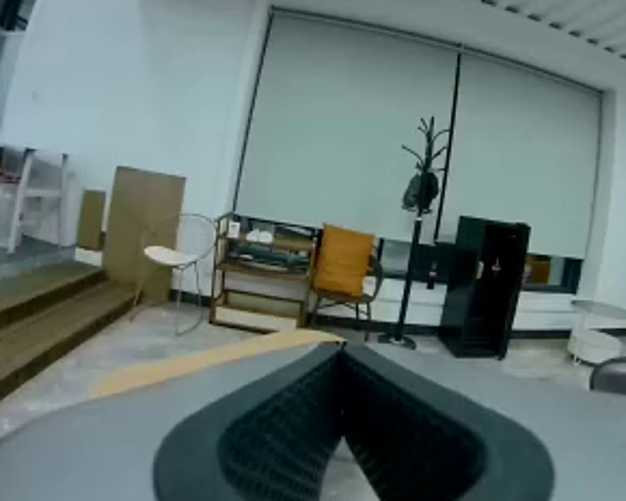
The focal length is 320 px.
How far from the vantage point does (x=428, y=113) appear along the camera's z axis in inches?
100.57

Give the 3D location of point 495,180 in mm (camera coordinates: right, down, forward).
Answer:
(1671, -599, 2662)

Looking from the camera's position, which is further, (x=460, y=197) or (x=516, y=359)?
(x=460, y=197)

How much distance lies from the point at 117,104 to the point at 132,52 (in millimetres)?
466

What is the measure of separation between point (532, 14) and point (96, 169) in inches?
161.60

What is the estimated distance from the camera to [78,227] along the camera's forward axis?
97.37 inches

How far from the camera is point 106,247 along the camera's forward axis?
2.493m

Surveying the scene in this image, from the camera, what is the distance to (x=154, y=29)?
2226 mm

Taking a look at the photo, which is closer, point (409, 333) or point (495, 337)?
point (495, 337)

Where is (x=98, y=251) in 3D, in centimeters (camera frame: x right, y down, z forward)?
(-177.4, 6.4, 249.4)

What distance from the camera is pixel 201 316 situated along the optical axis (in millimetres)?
2468

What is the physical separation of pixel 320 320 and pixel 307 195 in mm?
1038

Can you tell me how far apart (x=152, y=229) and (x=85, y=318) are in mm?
897

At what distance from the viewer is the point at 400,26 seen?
2.379 metres

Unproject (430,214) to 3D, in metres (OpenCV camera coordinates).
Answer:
(1.030, -0.293, 2.732)

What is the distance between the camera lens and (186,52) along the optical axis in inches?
89.64

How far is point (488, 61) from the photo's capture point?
8.065 feet

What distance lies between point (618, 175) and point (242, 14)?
156.62 inches

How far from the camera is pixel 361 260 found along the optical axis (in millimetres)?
2449

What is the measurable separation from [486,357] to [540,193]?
1.655 metres
